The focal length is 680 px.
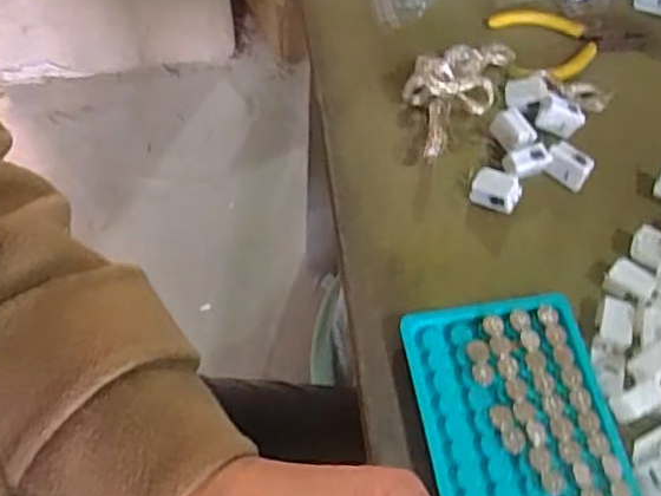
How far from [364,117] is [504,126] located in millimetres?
89

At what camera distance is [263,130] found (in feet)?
4.340

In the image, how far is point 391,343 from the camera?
361mm

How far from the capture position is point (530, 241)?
0.391 m

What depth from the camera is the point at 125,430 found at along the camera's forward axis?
0.783 feet

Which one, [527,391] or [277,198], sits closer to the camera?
[527,391]

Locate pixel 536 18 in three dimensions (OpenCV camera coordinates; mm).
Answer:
(149, -166, 477)

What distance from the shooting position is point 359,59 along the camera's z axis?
1.520 ft

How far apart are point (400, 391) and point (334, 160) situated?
15.1 cm

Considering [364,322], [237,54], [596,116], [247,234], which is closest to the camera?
[364,322]

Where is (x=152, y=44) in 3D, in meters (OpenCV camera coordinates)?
(-0.332, -0.383, 1.285)

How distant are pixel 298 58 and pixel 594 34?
92.1cm

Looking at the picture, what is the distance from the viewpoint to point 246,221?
1.247m

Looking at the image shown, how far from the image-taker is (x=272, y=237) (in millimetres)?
1226

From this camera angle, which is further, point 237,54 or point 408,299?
point 237,54

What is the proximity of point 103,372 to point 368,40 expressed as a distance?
310 mm

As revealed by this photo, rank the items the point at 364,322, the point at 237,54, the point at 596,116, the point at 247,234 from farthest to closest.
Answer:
1. the point at 237,54
2. the point at 247,234
3. the point at 596,116
4. the point at 364,322

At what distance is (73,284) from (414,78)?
0.251 meters

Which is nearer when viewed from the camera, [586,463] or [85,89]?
[586,463]

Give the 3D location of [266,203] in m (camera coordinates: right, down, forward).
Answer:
(-0.115, -0.081, 1.246)

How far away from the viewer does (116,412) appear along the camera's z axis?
0.242m

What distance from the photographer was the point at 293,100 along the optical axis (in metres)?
1.324

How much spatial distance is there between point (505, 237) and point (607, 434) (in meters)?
0.119
